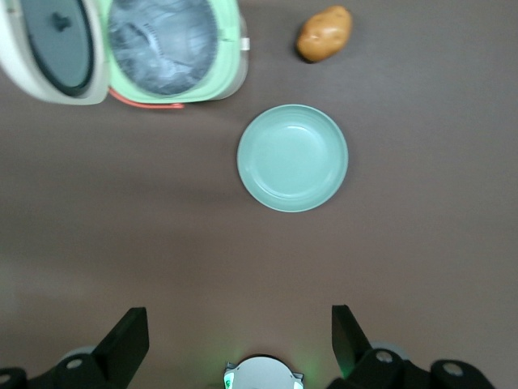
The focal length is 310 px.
Question: Suppose you drive the end effector forward by 30 cm. Would you still come up short of the green plate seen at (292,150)?
[a] No [b] Yes
Answer: [b] Yes

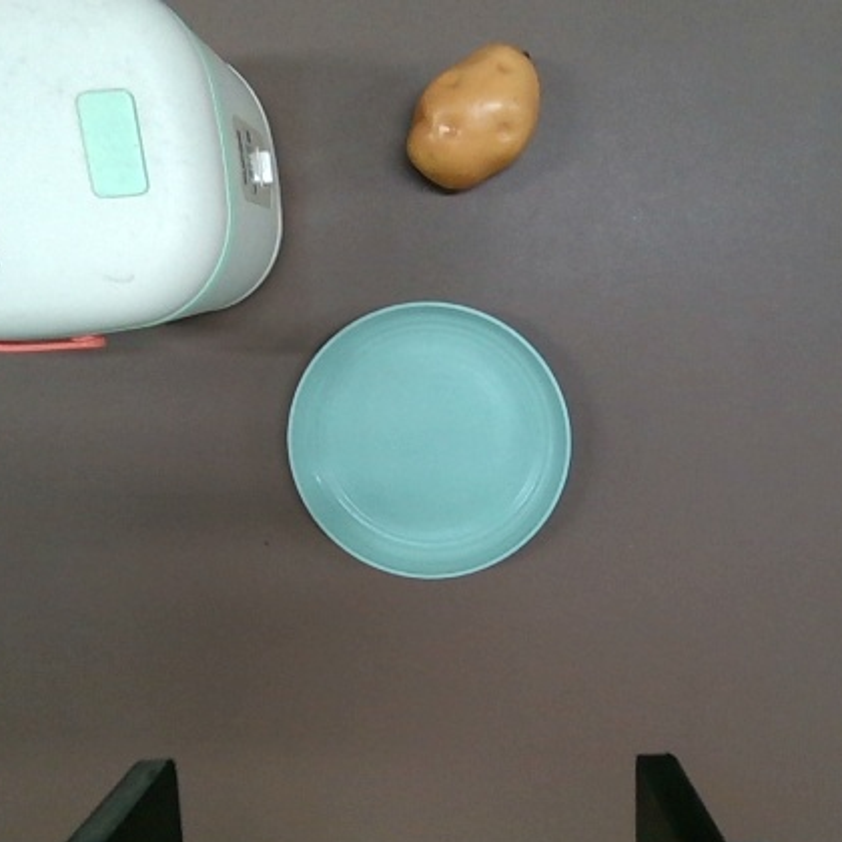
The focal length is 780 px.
Question: Suppose you drive the end effector forward by 80 cm. Would you still come up short of the green plate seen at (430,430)?
[a] No [b] Yes
Answer: [a] No

